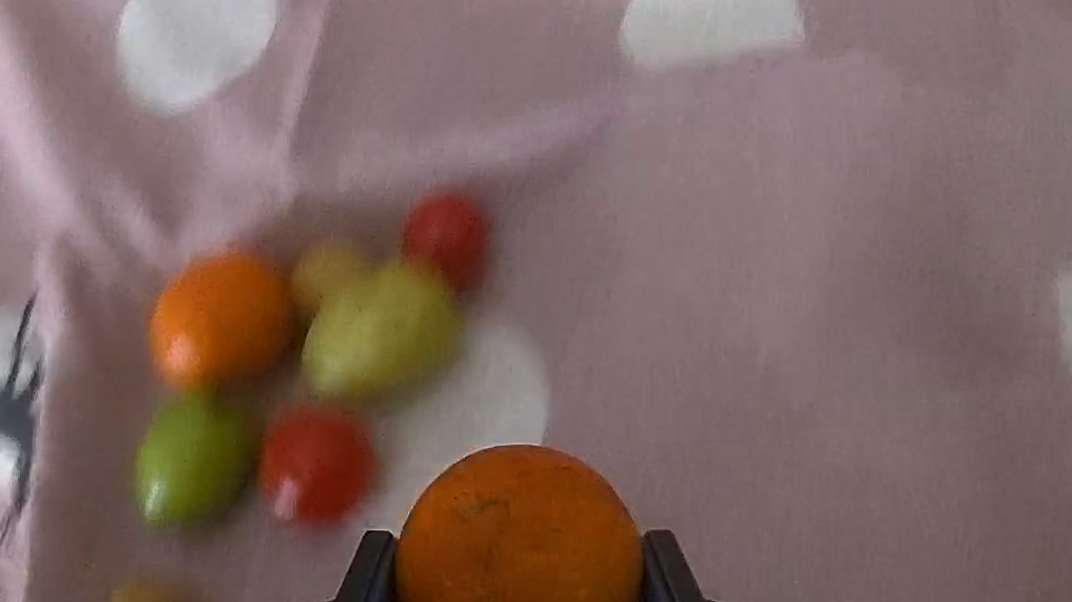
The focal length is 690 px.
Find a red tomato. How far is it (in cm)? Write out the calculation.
Location: (314, 475)
Opposite edges: (311, 521), (324, 408)
Size in the image = sqrt((324 - 311)**2 + (521 - 408)**2) = 114 px
Actual size ~ 2.9 cm
Depth = focal length * actual size / size in the image = 690 * 2.9 / 114 = 17.6 cm
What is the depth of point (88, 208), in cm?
20.8
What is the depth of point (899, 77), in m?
0.160
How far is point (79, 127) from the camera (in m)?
0.210
